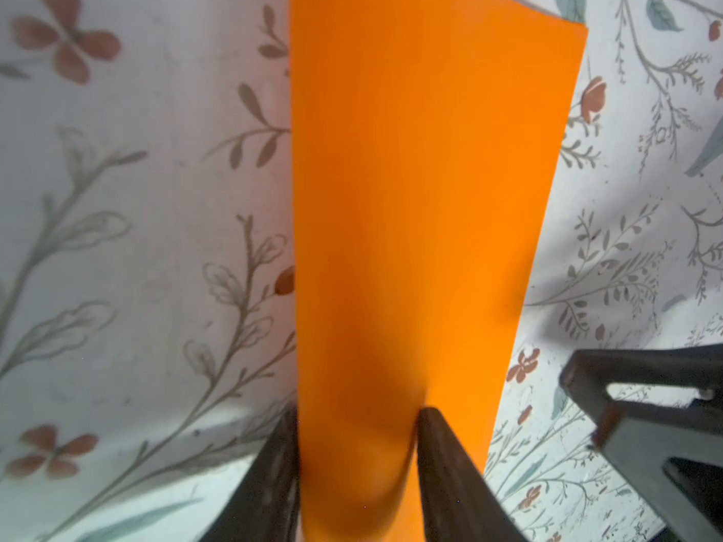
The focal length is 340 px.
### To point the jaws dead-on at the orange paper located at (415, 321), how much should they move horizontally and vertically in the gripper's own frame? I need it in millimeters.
14 mm to the right; 29 mm up.

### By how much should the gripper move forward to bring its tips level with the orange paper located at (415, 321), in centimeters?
0.8 cm.

